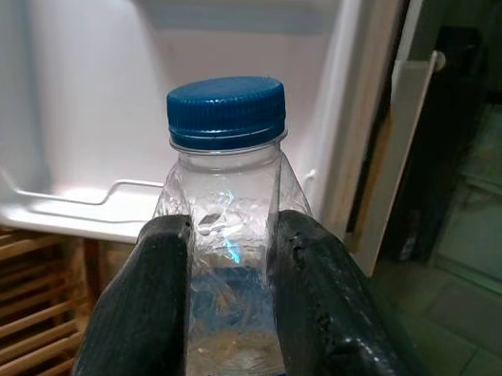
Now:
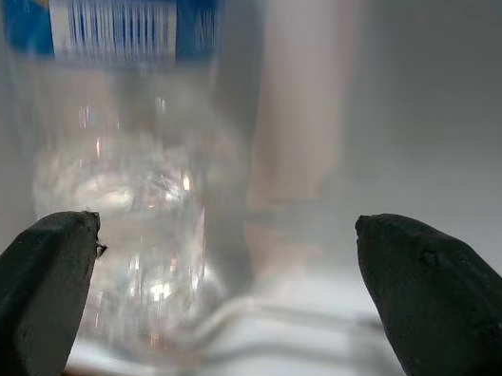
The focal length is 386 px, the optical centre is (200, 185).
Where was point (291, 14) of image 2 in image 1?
[143, 81]
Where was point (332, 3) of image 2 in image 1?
[155, 77]
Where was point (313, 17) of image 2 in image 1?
[150, 82]
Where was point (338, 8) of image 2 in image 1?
[158, 79]
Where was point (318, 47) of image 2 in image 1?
[153, 92]
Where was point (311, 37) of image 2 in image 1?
[151, 89]
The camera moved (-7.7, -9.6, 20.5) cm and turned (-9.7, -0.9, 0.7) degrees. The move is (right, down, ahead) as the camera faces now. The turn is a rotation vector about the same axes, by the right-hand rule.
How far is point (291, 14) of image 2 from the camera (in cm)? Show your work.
In image 1: (143, 81)
Lens distortion: small
Without the rotation = (143, 81) rotated by (9.7, 0.9, -0.7) degrees = (144, 8)
Shift in x = 144 - 291 = -147 px
Pixels from centre = 144 - 200 = -56 px
Depth = (focal length · move right - pixels from centre · move ahead) / shift = (386 · (-7.7) - (-56) · 20.5) / (-147) = (-2972.2 - (-1148)) / (-147) = -1824.2 / (-147) = 12.4 cm
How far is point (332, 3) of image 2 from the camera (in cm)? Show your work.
In image 1: (155, 77)
Lens distortion: small
Without the rotation = (155, 77) rotated by (9.7, 0.9, -0.7) degrees = (157, 3)
Shift in x = 157 - 332 = -175 px
Pixels from centre = 157 - 200 = -43 px
Depth = (focal length · move right - pixels from centre · move ahead) / shift = (386 · (-7.7) - (-43) · 20.5) / (-175) = (-2972.2 - (-881.5)) / (-175) = -2090.7 / (-175) = 11.9 cm
